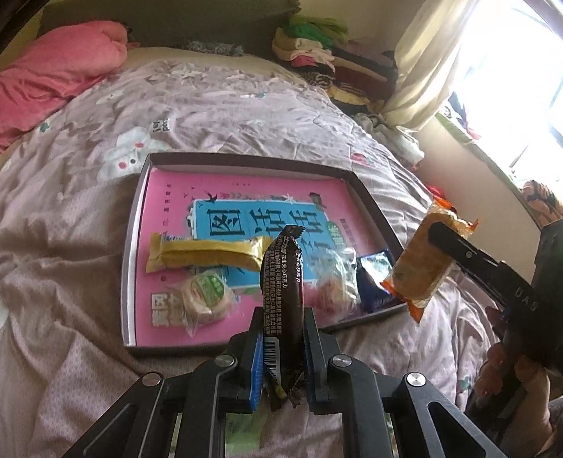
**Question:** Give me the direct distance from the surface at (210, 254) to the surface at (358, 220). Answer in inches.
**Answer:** approx. 8.5 in

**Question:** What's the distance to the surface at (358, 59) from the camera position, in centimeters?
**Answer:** approx. 142.9 cm

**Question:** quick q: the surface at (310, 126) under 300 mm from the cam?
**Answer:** no

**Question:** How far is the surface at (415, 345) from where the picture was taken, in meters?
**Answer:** approx. 0.221 m

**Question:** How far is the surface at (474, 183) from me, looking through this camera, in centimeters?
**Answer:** approx. 123.3 cm

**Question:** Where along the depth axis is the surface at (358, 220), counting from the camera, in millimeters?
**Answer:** approx. 329 mm

